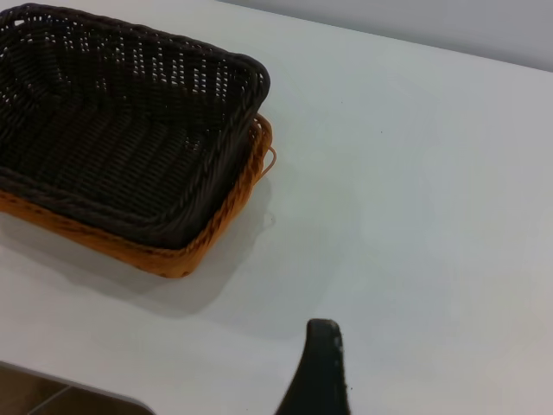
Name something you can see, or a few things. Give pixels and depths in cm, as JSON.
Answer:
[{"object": "brown basket", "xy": [207, 241], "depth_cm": 45.9}, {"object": "black basket", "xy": [120, 130], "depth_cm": 61.0}]

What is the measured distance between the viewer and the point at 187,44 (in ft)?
1.697

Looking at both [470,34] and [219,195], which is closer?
[219,195]

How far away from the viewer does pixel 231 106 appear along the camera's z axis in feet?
1.794

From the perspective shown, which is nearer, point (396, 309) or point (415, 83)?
point (396, 309)

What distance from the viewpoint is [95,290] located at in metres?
0.522

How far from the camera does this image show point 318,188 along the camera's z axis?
60.8cm

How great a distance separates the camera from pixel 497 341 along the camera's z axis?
0.509 metres

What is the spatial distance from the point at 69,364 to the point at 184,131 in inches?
10.72

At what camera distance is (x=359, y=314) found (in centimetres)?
51.9

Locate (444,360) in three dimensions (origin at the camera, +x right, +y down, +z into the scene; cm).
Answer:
(16.1, 13.9, 49.6)

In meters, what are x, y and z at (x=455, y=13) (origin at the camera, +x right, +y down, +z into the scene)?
(0.262, -0.284, 0.758)

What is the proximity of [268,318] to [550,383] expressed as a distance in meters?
0.267

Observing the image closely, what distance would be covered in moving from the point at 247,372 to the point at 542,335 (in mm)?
288

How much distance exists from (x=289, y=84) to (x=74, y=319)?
40.6 centimetres

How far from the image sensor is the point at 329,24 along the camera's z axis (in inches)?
32.46

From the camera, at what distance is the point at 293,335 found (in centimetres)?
50.4
